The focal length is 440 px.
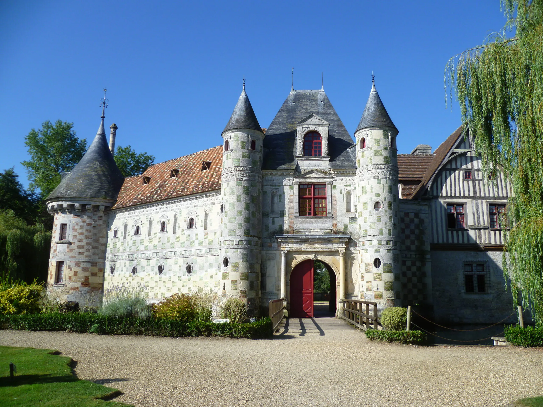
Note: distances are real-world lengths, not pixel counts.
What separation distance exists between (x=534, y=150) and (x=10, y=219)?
29143 millimetres

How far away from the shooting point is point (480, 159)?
825 inches

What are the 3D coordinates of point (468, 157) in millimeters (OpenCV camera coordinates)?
(9993, -2324, 22234)

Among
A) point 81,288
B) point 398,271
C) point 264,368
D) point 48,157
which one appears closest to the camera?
point 264,368

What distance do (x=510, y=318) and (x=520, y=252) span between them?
480 inches

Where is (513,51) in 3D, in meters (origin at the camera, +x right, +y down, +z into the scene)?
(6.63, -4.16, 11.96)

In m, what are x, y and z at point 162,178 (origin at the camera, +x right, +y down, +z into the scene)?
(-6.93, -1.61, 27.77)

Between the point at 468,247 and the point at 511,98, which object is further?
the point at 468,247

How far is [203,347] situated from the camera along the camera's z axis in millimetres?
12539

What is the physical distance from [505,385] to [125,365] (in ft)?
27.2

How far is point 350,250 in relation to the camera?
20406mm

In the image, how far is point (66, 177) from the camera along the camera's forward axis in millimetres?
28938

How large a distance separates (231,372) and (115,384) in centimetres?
243

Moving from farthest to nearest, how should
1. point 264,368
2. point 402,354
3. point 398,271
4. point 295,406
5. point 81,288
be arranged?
point 81,288
point 398,271
point 402,354
point 264,368
point 295,406

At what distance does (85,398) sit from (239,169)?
14.2 meters

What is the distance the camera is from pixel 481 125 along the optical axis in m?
12.7

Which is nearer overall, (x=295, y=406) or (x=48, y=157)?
(x=295, y=406)

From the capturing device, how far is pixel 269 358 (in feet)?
36.3

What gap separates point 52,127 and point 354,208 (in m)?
30.0

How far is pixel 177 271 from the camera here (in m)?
23.5

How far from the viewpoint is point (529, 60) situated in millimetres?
11398

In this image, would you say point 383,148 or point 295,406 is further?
point 383,148

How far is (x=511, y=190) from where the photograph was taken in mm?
14297
